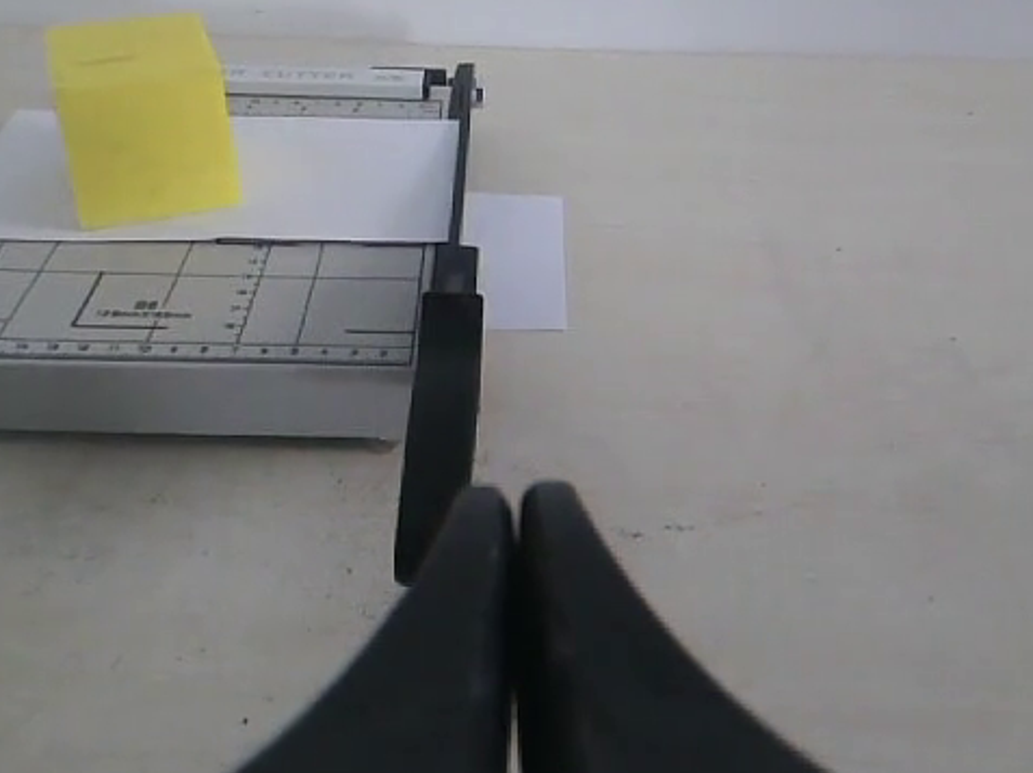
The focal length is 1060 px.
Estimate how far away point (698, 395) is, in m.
0.41
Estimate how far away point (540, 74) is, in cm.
64.7
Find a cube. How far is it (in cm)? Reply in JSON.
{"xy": [137, 83], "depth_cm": 39.9}
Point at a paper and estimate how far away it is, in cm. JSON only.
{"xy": [323, 178], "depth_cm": 46.0}
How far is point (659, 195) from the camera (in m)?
0.53
